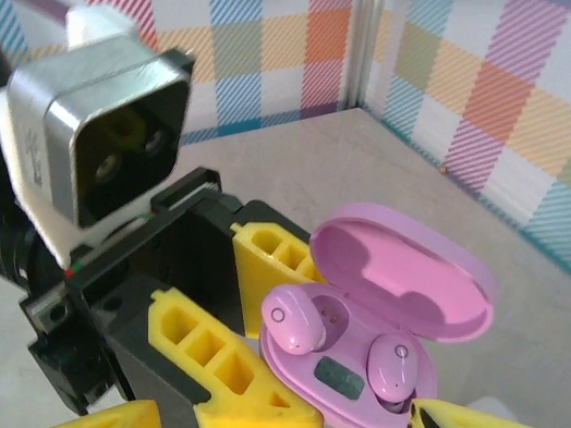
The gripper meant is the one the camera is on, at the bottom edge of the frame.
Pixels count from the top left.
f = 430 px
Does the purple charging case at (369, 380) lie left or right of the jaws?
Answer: right
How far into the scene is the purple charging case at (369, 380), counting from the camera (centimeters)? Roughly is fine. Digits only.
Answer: 13
